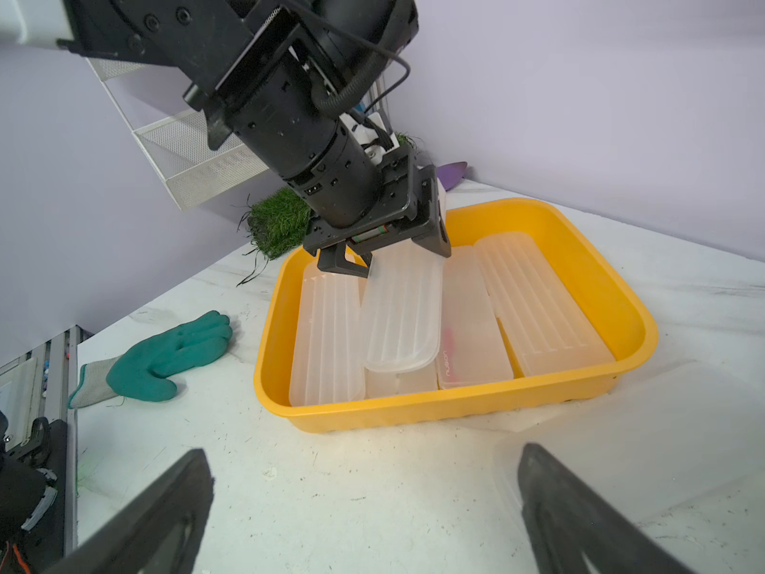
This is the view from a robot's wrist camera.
Which way should the teal glove slide to reach the farther side edge of the photo, left or right?
Right.
If the hand sits mid-frame, which side of it, left or right, has more room to spare because of the teal glove?
Right.
